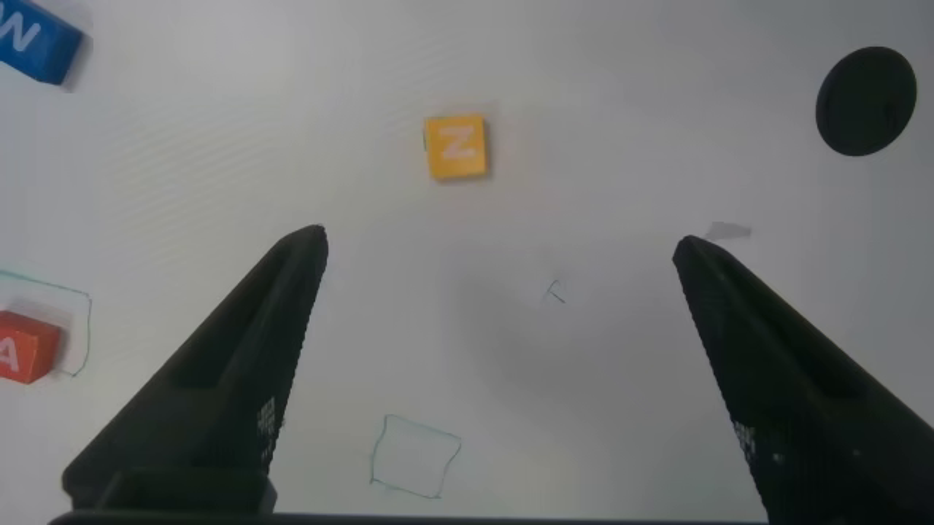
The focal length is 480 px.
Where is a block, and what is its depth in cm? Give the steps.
Location: (456, 133)
Edge pixels: (453, 117), (458, 177)
Size in the image = sqrt((458 - 453)^2 + (177 - 117)^2) = 60 px
Actual size ≈ 3.0 cm
Depth = focal length * actual size / size in the image = 480 * 3.0 / 60 = 24.0 cm
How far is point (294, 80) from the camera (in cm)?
24.2
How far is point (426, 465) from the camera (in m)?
0.298
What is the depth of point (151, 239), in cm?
25.4
